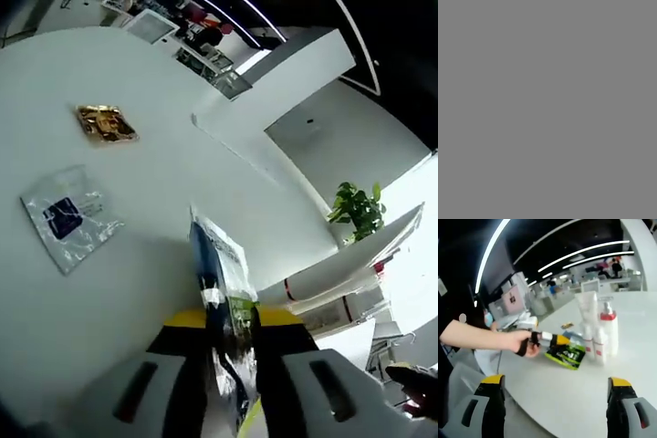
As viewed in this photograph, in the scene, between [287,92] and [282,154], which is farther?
[287,92]

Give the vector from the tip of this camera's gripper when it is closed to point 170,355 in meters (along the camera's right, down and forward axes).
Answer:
(-0.029, 0.005, -0.061)

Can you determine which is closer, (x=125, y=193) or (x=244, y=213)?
(x=125, y=193)

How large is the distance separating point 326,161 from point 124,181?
2.972 meters

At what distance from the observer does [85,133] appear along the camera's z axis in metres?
0.135

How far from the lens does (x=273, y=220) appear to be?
0.331m

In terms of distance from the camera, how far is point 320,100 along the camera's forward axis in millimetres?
2749

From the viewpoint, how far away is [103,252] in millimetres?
106

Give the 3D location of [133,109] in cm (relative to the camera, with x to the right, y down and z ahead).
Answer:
(-11.7, -14.4, 20.9)

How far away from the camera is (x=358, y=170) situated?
6.812 ft

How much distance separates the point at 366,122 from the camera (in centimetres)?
206.2

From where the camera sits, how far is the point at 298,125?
297.8cm

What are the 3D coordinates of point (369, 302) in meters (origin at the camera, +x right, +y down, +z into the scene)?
(0.129, 0.074, 0.118)

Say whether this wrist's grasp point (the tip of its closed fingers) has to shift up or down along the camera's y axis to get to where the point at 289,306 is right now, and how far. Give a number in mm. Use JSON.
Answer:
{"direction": "down", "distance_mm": 39}

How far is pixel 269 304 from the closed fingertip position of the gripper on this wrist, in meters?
0.082

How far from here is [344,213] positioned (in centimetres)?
79.2

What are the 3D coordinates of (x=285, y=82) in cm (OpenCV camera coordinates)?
(88.7, -190.9, 207.1)

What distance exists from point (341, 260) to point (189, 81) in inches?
24.60

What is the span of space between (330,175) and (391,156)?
3.287 ft

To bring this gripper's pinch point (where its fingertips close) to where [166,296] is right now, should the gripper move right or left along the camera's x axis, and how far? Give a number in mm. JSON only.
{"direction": "left", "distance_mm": 44}

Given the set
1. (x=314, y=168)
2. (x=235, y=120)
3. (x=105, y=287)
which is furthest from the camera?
(x=314, y=168)

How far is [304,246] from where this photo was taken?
0.392 metres

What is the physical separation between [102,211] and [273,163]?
59.3cm

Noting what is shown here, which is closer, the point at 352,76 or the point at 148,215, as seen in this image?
the point at 148,215

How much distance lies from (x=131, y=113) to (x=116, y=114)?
0.091 ft

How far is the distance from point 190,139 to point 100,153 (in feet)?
0.526

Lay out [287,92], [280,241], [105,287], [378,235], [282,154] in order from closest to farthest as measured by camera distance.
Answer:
[105,287] → [378,235] → [280,241] → [282,154] → [287,92]
